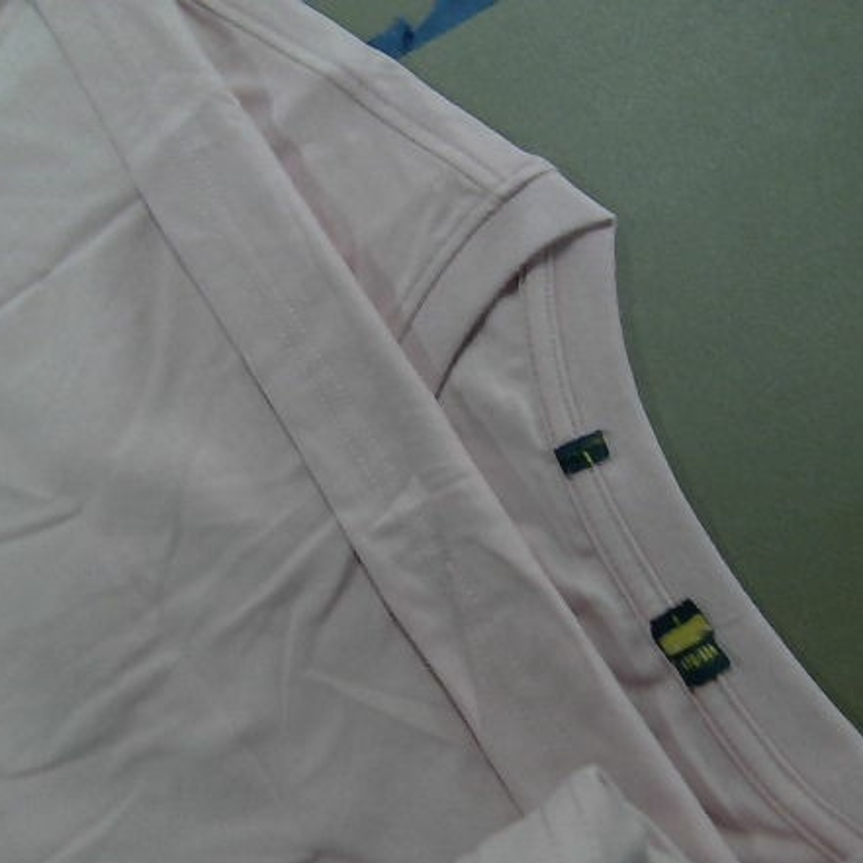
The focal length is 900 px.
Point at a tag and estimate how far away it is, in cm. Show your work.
Position in the image: (680, 631)
Edges: (668, 612), (713, 678)
Size in pixels = √((713 − 668)² + (678 − 612)²) = 80 px
Real size ≈ 1.8 cm
Distance from the camera = focal length × real size / size in pixels = 900 × 1.8 / 80 = 20.2 cm
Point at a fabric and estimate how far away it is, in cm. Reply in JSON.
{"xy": [227, 621], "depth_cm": 24.5}
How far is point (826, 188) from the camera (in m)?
0.216
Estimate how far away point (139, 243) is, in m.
0.268
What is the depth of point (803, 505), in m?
0.209
